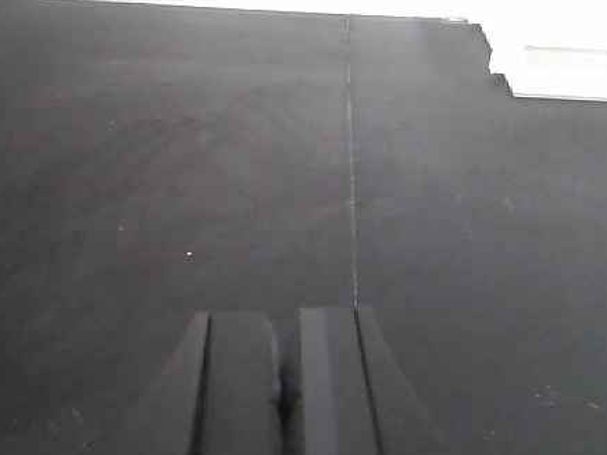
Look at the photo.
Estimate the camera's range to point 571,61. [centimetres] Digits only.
54.6
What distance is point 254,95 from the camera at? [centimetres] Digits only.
55.9
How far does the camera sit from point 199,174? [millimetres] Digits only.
455
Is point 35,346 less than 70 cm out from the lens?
yes
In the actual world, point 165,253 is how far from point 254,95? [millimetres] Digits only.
218
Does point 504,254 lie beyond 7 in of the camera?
yes
